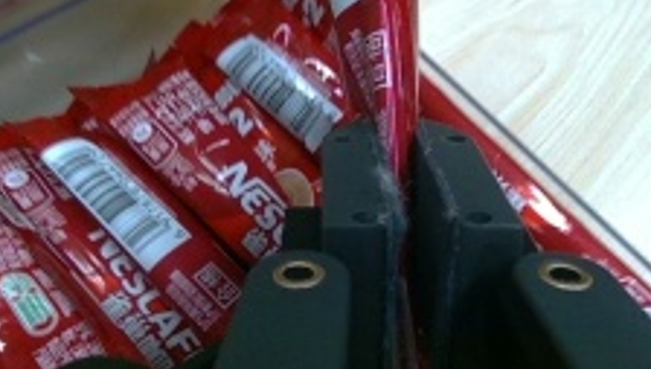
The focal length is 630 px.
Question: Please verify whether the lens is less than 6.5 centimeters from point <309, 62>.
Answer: No

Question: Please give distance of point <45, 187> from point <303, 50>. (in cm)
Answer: 6.8 centimeters

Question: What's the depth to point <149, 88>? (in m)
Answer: 0.154 meters

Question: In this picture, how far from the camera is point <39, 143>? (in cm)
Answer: 13.6 centimeters

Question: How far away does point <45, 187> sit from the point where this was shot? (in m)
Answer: 0.134 meters

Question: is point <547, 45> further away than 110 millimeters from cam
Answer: Yes

